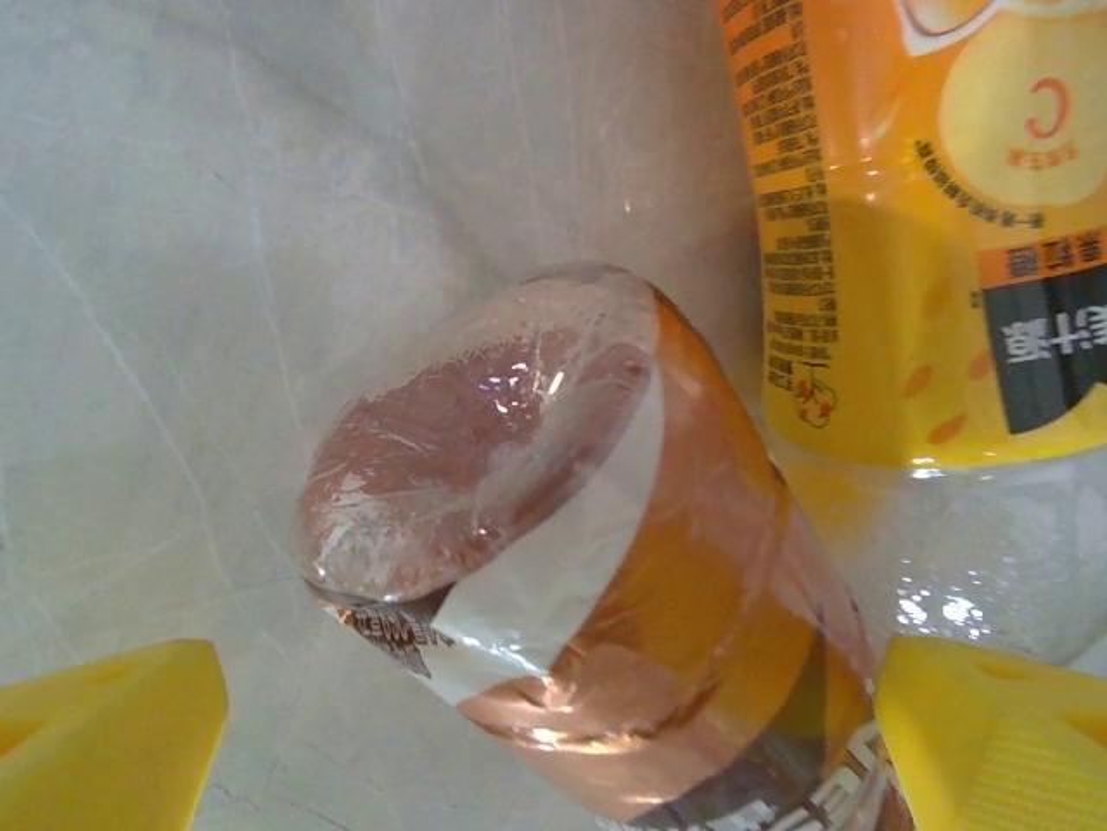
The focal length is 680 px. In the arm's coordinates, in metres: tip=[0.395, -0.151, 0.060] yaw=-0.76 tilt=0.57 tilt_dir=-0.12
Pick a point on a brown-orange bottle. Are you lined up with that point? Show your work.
Brown-orange bottle: at (569, 554)
Where the gripper would land: (549, 674)
Gap right in the image ≈ -0.011 m (measured parallel to the ground, though from here the point appears right of the landing spot)
Gap up in the image ≈ 0.026 m
Image right, in the arm's axes = (cos(yaw), sin(yaw)) = (cos(-0.76), sin(-0.76)) = (0.725, -0.689)
Image up, in the arm's axes = (-sin(yaw), cos(yaw)) = (0.689, 0.725)
Move = gap right × image right + gap up × image up = -0.011 × (0.725, -0.689) + 0.026 × (0.689, 0.725) = (0.010, 0.026) m
Target = tip + move = (0.395, -0.151) + (0.010, 0.026) = (0.405, -0.125) m
Distance to move = √(0.010² + 0.026²) = 0.028 m
Lined up (within 0.02 m)? 0.028 ≥ 0.02, so no
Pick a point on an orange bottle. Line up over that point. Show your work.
Orange bottle: at (917, 225)
Where the gripper would land: (549, 674)
Gap right in the image ≈ 0.052 m
Gap up in the image ≈ 0.061 m
Image right, in the arm's axes = (cos(yaw), sin(yaw)) = (cos(-0.76), sin(-0.76)) = (0.725, -0.689)
Image up, in the arm's axes = (-sin(yaw), cos(yaw)) = (0.689, 0.725)
Move = gap right × image right + gap up × image up = 0.052 × (0.725, -0.689) + 0.061 × (0.689, 0.725) = (0.080, 0.008) m
Target = tip + move = (0.395, -0.151) + (0.080, 0.008) = (0.475, -0.143) m
Distance to move = √(0.080² + 0.008²) = 0.080 m
Lined up before moving (within 0.02 m)? 0.080 ≥ 0.02, so no
